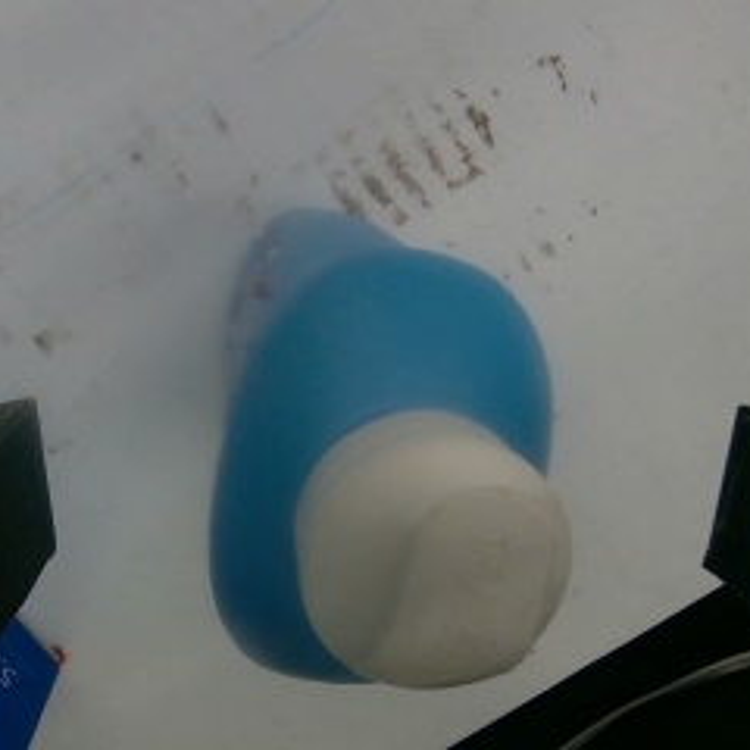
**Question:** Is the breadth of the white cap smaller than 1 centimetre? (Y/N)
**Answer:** N

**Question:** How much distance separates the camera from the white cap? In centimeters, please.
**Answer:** 6.8 centimetres

